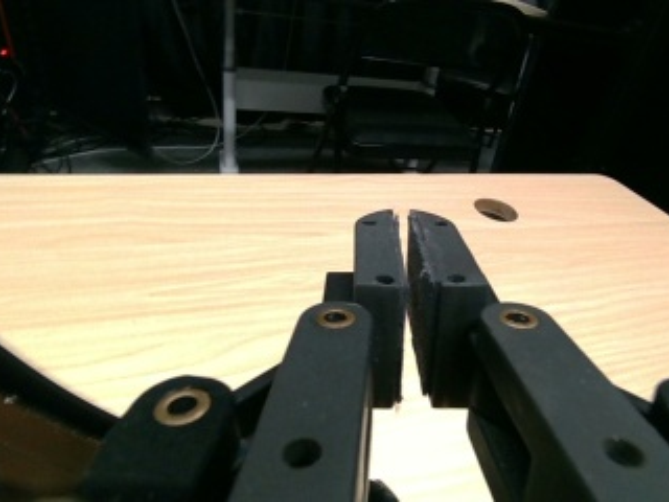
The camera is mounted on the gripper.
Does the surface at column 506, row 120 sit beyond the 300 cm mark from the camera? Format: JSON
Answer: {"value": false}
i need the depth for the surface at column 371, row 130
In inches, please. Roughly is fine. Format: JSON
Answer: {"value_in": 48}
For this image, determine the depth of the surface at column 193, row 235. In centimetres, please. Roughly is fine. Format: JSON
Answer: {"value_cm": 39}
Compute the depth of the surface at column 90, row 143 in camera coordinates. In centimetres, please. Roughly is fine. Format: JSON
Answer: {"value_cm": 177}
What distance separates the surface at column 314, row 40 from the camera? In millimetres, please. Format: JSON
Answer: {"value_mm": 1886}
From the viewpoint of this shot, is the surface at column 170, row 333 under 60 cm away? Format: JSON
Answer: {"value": true}
